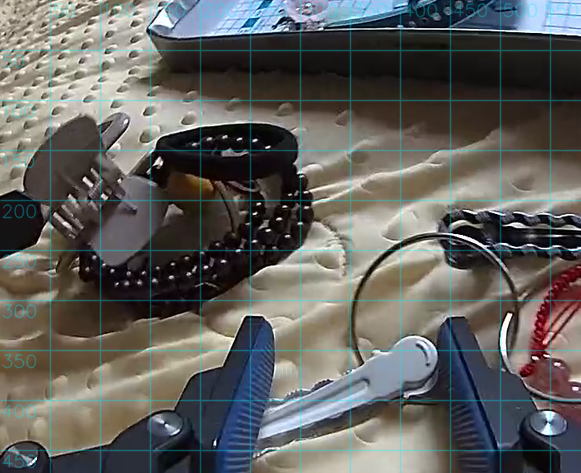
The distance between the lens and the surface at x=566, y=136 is 142 mm.
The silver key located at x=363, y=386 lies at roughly 114 mm from the camera.
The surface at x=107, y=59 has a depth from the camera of 323 mm.
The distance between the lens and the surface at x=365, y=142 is 175 mm.
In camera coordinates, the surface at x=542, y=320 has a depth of 109 mm.
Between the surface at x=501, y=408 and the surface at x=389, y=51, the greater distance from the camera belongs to the surface at x=389, y=51.
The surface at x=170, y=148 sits 168 mm from the camera.
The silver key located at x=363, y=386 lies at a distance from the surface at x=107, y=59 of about 304 mm.
